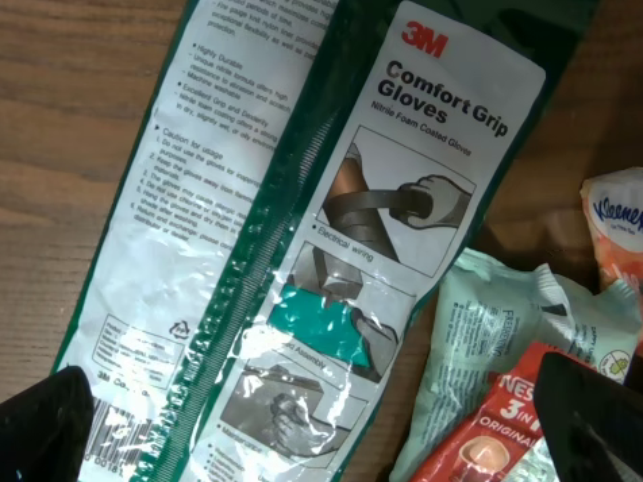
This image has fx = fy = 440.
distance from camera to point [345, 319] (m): 0.171
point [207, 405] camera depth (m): 0.183
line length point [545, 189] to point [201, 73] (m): 0.146
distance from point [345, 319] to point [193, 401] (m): 0.074
